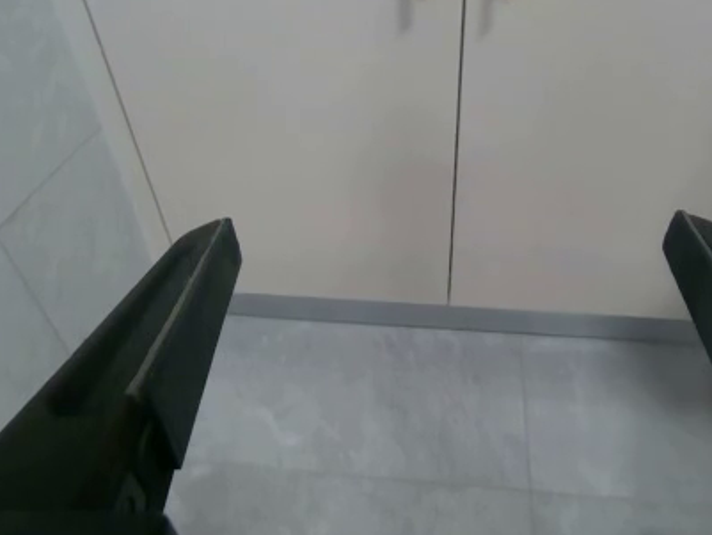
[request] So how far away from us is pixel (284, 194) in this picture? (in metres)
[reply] 0.781 meters
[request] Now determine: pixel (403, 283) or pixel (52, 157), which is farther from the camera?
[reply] Pixel (403, 283)
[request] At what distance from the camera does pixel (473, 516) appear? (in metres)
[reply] 0.764 meters
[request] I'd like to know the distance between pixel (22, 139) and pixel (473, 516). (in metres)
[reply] 0.691 meters
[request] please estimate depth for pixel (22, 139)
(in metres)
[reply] 0.615 meters
